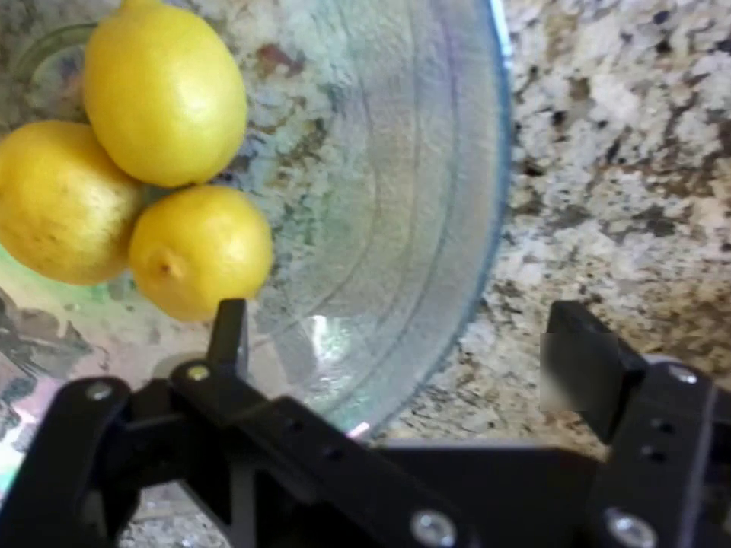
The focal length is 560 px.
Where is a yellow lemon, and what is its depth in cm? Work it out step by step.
Pixel: (63, 199)
Edges: (3, 139), (122, 270)
Span in the image = sqrt((122 - 3)**2 + (270 - 139)**2) = 177 px
True span ~ 6.4 cm
Depth = focal length * true span / span in the image = 560 * 6.4 / 177 = 20.2 cm
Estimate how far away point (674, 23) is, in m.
0.226
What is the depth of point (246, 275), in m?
0.210
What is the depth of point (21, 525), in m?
0.077
